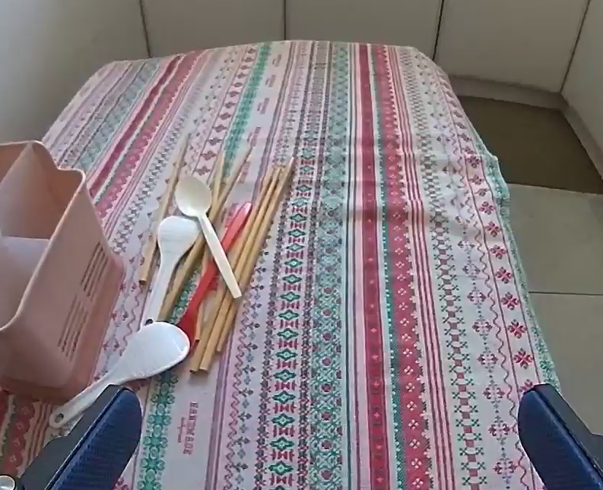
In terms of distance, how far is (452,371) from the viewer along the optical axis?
1.057 ft

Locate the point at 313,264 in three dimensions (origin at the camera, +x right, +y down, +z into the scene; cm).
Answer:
(1.1, 1.7, 39.4)

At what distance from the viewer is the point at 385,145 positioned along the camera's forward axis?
51.3 cm

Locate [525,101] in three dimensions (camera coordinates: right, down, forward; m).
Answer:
(0.657, -0.436, 1.165)

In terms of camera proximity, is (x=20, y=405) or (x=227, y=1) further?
(x=227, y=1)

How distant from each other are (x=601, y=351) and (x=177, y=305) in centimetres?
71.0

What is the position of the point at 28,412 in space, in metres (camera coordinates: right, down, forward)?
(-0.226, 0.132, 0.297)

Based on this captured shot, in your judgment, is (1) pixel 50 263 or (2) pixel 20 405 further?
(2) pixel 20 405

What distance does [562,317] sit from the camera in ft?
2.32

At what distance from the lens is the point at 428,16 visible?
1010 millimetres

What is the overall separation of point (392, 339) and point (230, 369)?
128mm

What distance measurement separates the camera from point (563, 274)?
771mm

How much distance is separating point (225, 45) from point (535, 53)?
0.85 metres

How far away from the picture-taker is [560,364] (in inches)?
25.39

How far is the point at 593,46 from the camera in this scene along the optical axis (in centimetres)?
89.1

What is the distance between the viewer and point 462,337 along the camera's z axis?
340 millimetres

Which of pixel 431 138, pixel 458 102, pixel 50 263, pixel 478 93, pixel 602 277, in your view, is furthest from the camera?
pixel 478 93

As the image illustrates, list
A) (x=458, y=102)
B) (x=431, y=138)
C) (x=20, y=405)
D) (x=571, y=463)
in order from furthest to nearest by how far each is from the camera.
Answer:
1. (x=458, y=102)
2. (x=431, y=138)
3. (x=20, y=405)
4. (x=571, y=463)

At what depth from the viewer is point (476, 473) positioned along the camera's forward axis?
26.6 centimetres

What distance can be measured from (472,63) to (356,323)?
1.02 m

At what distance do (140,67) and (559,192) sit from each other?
93.2 cm

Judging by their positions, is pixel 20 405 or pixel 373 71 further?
pixel 373 71

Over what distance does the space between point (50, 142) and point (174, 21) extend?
0.71 metres
